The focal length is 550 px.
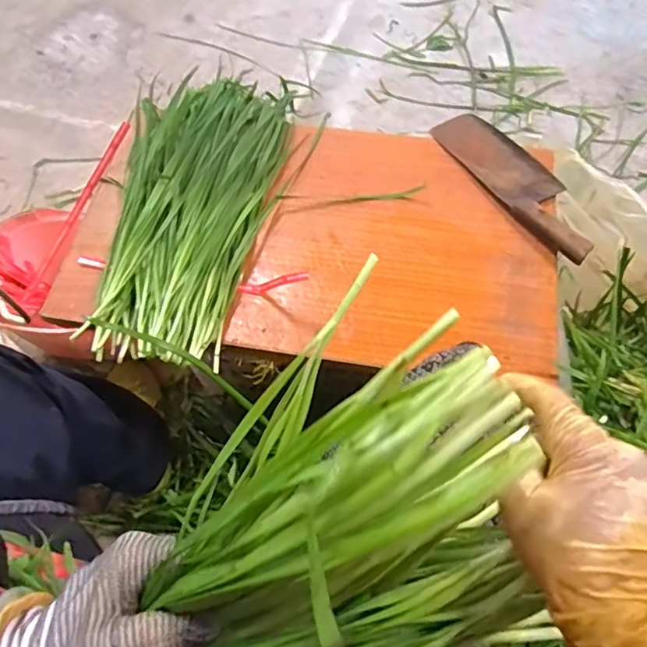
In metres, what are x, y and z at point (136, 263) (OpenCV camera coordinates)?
(-0.224, -0.071, 0.660)

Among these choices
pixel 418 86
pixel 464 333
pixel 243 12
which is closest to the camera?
pixel 464 333

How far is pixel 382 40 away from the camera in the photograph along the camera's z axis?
137.0cm

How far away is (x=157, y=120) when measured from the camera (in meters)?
0.748

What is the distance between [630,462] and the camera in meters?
0.275

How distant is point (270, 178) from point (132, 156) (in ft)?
0.645

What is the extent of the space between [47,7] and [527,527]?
1.672m

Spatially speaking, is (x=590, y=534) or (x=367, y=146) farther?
(x=367, y=146)

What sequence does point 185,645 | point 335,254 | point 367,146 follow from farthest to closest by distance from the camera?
point 367,146 > point 335,254 > point 185,645

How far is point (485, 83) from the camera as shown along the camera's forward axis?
4.215ft

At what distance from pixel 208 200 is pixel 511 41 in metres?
1.057

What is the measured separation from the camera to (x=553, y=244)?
2.246 feet

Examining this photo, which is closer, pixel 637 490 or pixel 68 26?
pixel 637 490

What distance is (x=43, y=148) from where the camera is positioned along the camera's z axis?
3.953 feet

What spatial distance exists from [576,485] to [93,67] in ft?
4.647

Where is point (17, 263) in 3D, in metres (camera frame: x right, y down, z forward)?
(-0.496, -0.098, 0.894)

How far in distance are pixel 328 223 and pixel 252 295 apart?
0.462 feet

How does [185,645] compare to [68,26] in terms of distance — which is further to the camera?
[68,26]

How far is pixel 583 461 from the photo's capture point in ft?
0.908

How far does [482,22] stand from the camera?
139.7 cm

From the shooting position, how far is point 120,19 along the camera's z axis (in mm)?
1405

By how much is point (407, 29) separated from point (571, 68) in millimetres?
411

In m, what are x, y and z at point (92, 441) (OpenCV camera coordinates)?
(-0.280, 0.143, 0.666)
